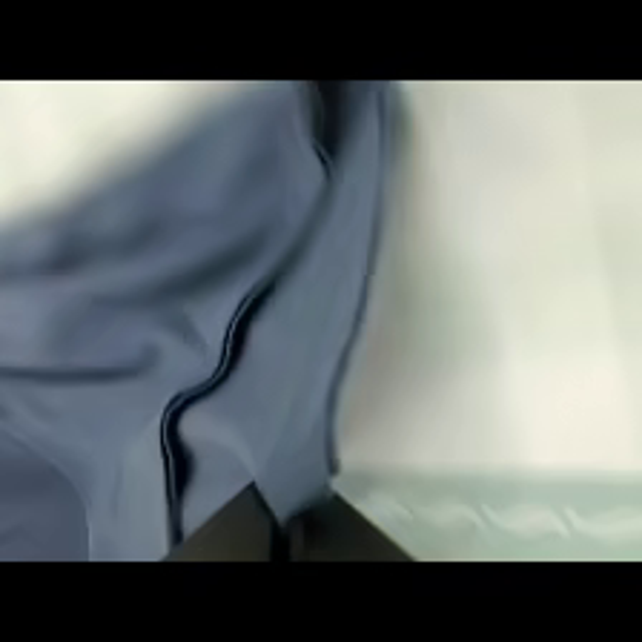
Is the surface at <428, 290> out past 20 cm from the camera?
yes
The surface at <417, 116> is how far from the surface at <517, 543>?
17.0 cm
What's the camera's distance to the surface at <557, 388>?
23.1 cm
From the camera, how far is the surface at <517, 543>?
26.5 cm
How far do you reckon the surface at <626, 342> is from the surface at <606, 293>?
1.8 cm
